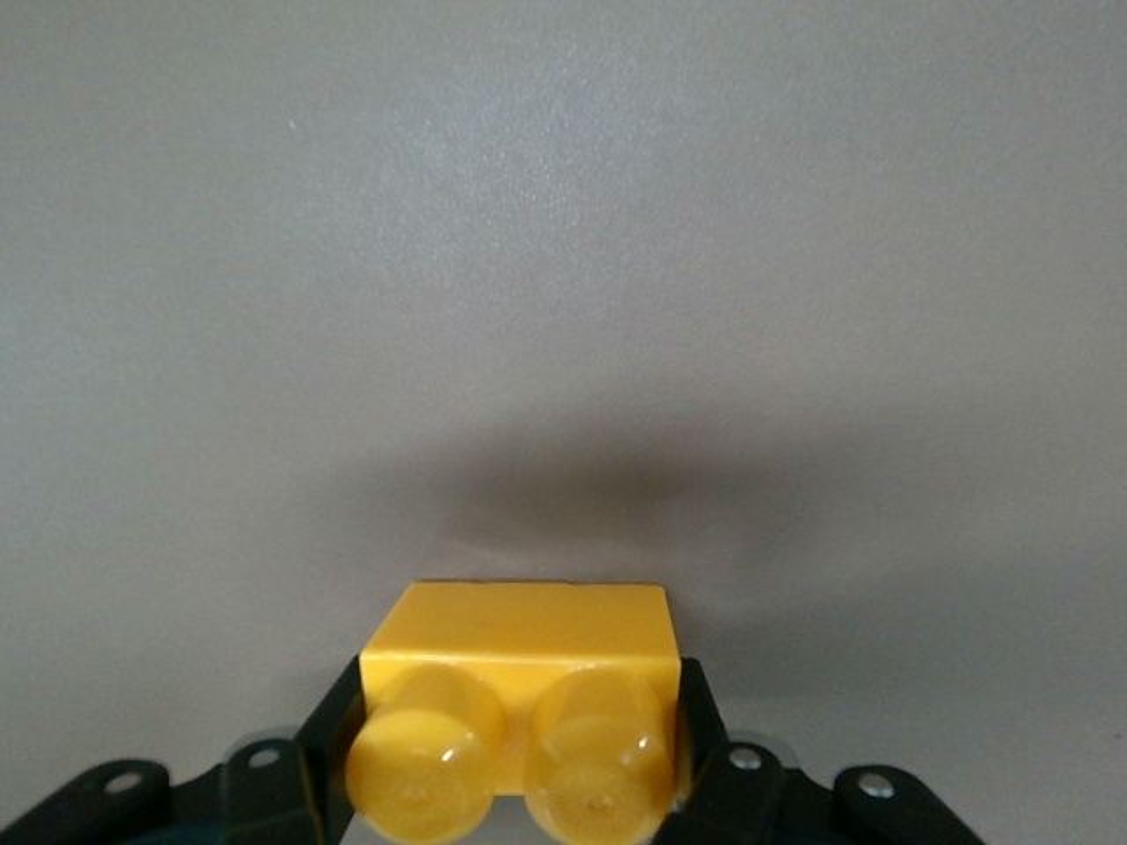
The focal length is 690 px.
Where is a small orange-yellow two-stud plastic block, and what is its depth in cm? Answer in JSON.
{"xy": [534, 690], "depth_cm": 13.5}
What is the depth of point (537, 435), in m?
0.16
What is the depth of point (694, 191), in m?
0.15
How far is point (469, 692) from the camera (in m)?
0.13
